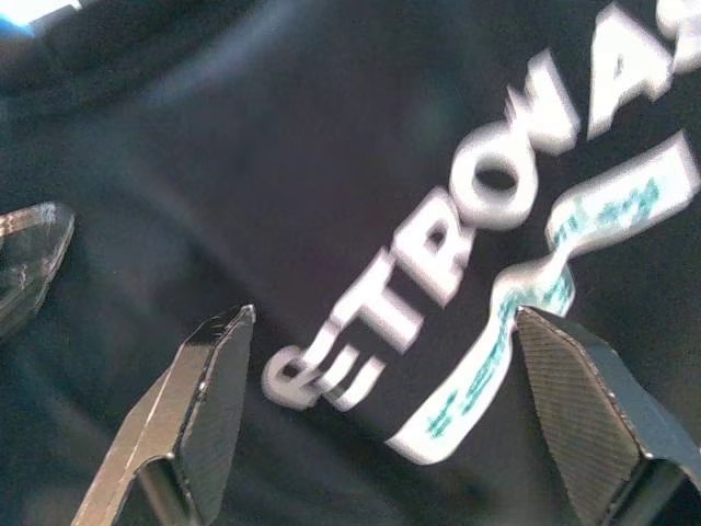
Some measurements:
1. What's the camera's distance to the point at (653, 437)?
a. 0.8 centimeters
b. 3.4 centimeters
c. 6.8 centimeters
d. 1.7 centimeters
c
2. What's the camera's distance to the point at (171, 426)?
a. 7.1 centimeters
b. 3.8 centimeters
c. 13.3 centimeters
a
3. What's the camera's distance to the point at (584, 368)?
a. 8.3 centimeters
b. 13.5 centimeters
a
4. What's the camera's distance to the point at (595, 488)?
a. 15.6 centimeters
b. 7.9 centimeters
b
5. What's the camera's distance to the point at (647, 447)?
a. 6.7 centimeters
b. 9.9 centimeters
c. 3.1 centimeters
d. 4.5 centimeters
a
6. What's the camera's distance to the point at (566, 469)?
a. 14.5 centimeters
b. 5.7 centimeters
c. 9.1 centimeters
c
